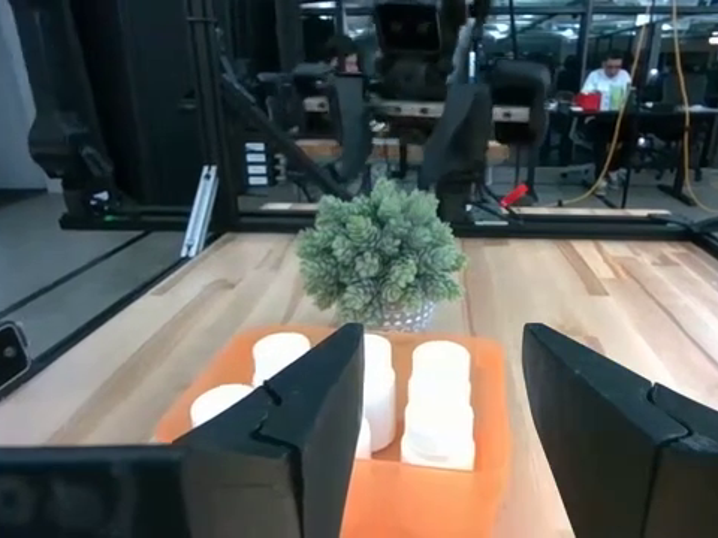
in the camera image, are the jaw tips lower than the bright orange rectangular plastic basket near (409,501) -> No.
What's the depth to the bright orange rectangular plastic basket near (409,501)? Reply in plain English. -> The bright orange rectangular plastic basket is at a depth of 23cm.
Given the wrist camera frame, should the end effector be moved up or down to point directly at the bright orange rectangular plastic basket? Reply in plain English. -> In this camera frame, the fingers aim at the bright orange rectangular plastic basket once they move down.
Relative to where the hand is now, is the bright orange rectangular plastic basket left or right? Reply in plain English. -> Relative to the gripper, the bright orange rectangular plastic basket is on the left.
